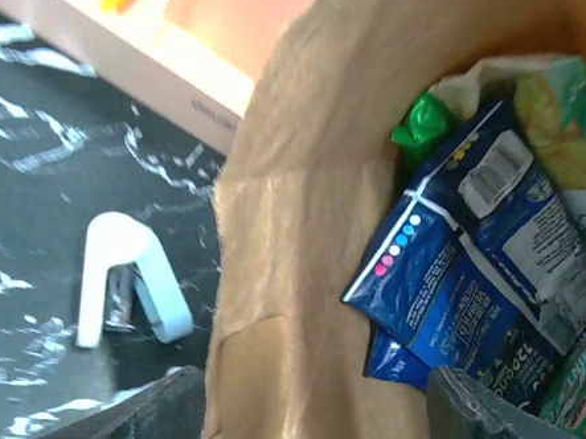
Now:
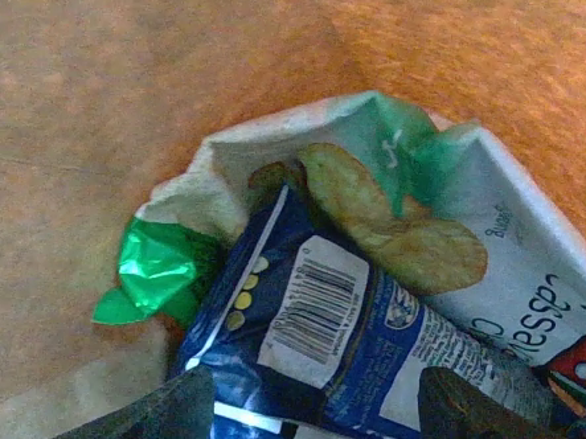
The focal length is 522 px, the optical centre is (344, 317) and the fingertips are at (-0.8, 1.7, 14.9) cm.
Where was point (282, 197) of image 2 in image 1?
[500, 102]
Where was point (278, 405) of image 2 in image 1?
[459, 217]
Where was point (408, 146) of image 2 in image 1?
[584, 91]
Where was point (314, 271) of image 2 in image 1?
[502, 150]
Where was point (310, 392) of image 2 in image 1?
[474, 218]
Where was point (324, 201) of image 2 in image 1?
[520, 110]
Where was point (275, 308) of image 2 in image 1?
[475, 164]
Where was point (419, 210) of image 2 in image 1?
[576, 130]
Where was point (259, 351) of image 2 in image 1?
[459, 184]
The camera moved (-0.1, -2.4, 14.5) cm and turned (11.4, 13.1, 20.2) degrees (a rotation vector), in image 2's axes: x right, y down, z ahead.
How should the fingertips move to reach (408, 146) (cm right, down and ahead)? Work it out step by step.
Match in image 1: (584, 91)
Lens distortion: too large to triangulate
Depth ~ 16.7 cm
Right of the camera = (x - centre x) * depth / focal length = (408 - 344) * 16.7 / 522 = 2.0 cm
Down from the camera = (y - centre y) * depth / focal length = (146 - 317) * 16.7 / 522 = -5.5 cm
From the fingertips = (right, down, depth) - fingertips = (2.0, -5.5, 16.7) - (-0.8, 1.7, 14.9) = (2.8, -7.2, 1.8) cm
Would the fingertips close on that exact spot? no
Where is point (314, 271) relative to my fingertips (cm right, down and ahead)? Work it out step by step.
Match in image 1: (502, 150)
Lens distortion: too large to triangulate
Depth ~ 17.1 cm
Right of the camera = (x - centre x) * depth / focal length = (314 - 344) * 17.1 / 522 = -1.0 cm
Down from the camera = (y - centre y) * depth / focal length = (271 - 317) * 17.1 / 522 = -1.5 cm
From the fingertips = (right, down, depth) - fingertips = (-1.0, -1.5, 17.1) - (-0.8, 1.7, 14.9) = (-0.2, -3.2, 2.2) cm
Would the fingertips close on that exact spot? no
